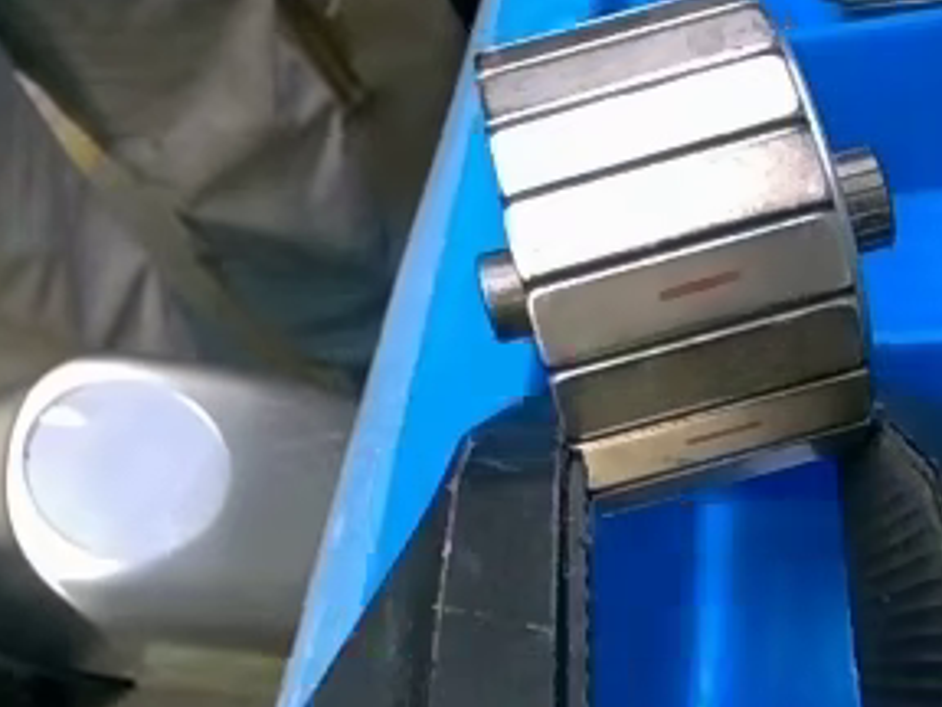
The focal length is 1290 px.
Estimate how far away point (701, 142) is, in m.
0.095
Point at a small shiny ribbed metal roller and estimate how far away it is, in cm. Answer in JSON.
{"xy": [688, 224], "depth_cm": 9.2}
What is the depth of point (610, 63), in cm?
10.1
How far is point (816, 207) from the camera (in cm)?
9.2
